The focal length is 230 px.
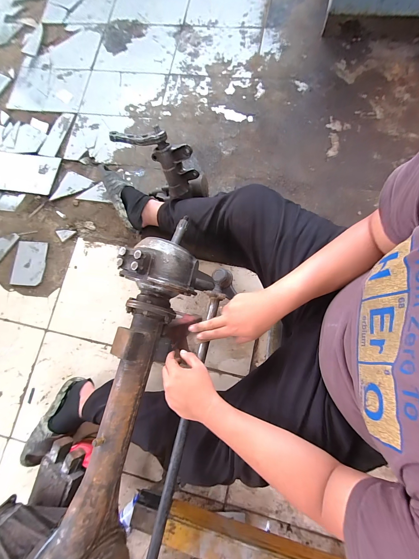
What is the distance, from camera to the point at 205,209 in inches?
28.23

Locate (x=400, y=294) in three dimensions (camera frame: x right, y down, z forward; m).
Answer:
(0.229, 0.021, 0.279)

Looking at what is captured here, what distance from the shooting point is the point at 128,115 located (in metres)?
1.079

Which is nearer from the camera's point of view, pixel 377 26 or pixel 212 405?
pixel 212 405

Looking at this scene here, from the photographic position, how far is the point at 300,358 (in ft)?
1.594

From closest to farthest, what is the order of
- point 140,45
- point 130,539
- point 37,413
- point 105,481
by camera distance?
point 105,481, point 130,539, point 37,413, point 140,45

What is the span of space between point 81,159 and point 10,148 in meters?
0.316

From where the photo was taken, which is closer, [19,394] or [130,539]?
[130,539]

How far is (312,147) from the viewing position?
0.953 metres

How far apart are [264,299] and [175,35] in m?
1.359

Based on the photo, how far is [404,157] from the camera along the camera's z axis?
0.888 meters

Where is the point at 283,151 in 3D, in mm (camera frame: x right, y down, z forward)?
(292, -496, 970)

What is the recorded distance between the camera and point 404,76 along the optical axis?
94.5 cm

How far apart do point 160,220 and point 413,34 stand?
1.147 m

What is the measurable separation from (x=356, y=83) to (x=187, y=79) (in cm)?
68.9

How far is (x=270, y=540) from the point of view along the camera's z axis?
0.531m

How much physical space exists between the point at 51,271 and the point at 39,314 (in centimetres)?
17.4

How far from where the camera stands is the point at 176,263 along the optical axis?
528 mm

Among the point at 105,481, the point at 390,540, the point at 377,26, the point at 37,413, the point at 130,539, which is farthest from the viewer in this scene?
the point at 377,26

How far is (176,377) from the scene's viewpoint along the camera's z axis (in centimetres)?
43.9

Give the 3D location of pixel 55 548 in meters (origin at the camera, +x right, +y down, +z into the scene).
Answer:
(-0.284, 0.498, 0.366)

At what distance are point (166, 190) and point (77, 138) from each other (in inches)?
21.23

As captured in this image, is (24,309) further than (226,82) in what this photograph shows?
No
